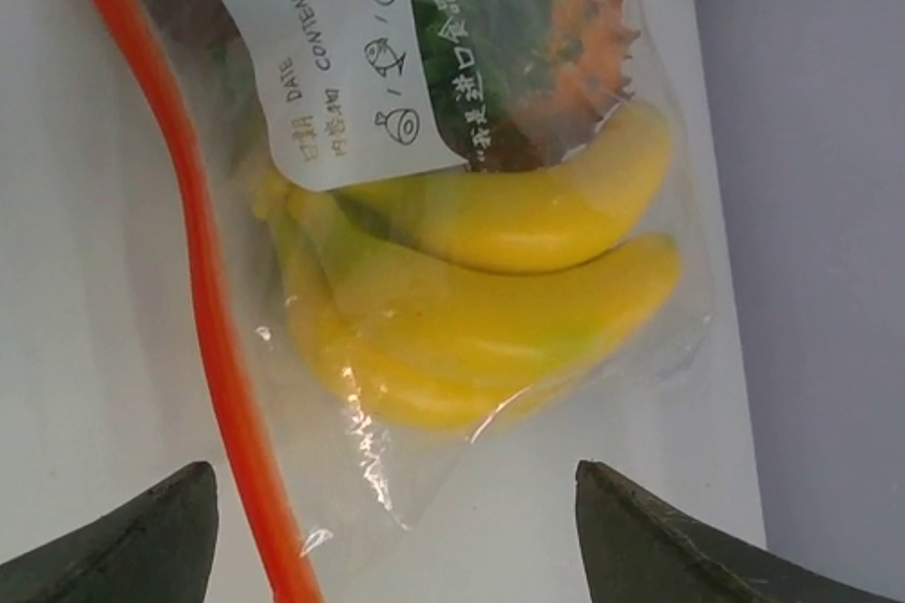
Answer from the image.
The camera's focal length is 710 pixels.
The zip strip at (294, 582) lies to the gripper's left.
Relative to the camera, the zip strip at (294, 582) sits at a depth of 20 centimeters.
